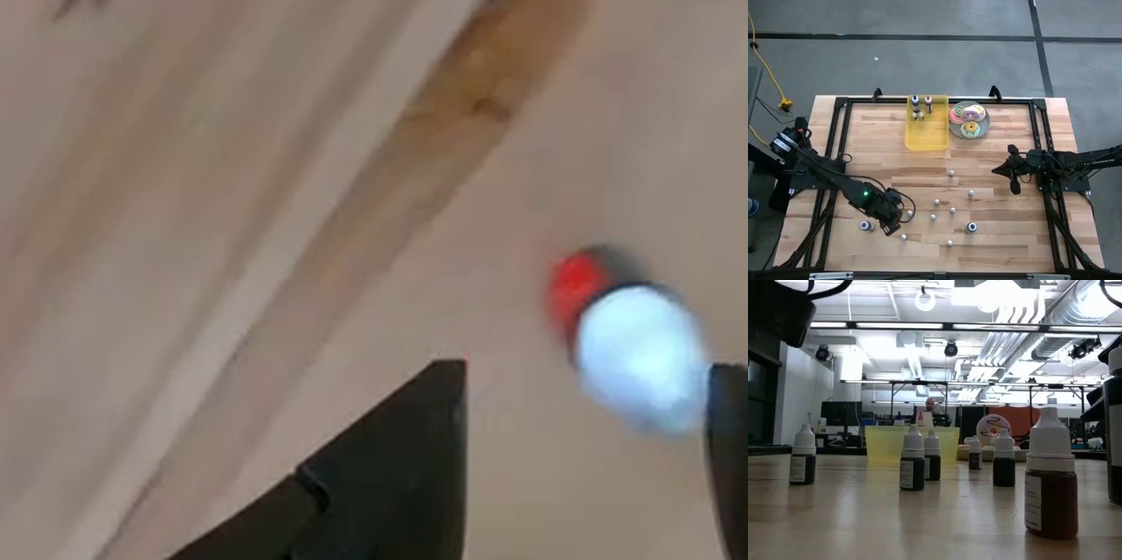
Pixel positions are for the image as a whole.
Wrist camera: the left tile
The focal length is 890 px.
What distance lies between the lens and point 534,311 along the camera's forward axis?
0.15m

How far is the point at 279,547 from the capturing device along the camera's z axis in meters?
0.06

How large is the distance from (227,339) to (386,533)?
9.4 centimetres

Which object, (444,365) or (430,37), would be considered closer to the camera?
(444,365)

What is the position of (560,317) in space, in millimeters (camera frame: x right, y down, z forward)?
(31, 6, 147)

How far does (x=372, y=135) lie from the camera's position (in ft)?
0.48

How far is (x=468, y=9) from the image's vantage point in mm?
140

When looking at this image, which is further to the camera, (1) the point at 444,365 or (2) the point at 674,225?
(2) the point at 674,225

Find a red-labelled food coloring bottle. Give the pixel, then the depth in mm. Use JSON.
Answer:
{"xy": [625, 339], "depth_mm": 118}

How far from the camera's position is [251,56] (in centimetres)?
14.2

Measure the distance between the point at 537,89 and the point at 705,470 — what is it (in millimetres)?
80

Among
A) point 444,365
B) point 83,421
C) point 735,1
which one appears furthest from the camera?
point 83,421

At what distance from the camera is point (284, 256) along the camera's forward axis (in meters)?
0.15

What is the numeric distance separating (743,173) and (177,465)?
11.1 cm

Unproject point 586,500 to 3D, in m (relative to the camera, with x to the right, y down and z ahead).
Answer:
(0.040, 0.042, 0.165)

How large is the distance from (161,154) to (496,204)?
0.177 feet

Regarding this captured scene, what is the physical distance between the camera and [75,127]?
0.477ft

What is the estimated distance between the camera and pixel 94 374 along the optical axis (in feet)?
0.52
